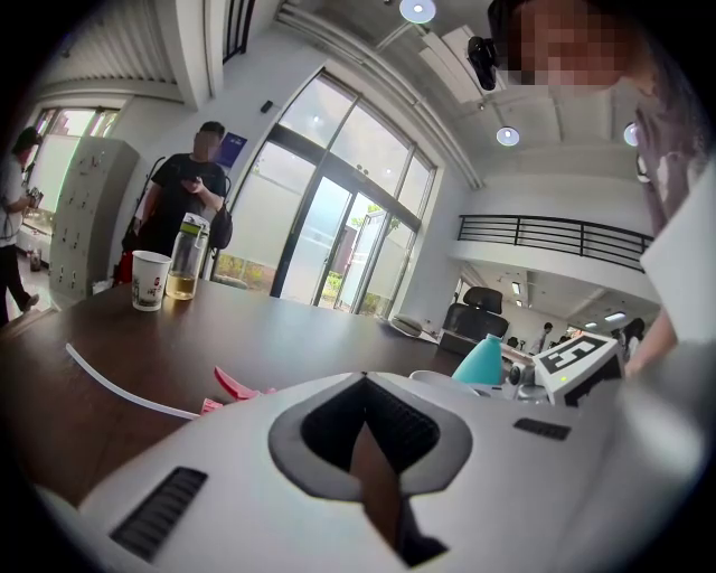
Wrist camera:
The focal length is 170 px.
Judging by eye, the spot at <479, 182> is 3.59 m from the camera.
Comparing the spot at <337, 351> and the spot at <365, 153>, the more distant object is the spot at <365, 153>.
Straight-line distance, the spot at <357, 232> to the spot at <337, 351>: 3.21 m.
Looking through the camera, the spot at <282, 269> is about 2.40 m away.
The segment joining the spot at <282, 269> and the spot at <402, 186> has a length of 2.85 m.
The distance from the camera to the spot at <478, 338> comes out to 1.11 m.
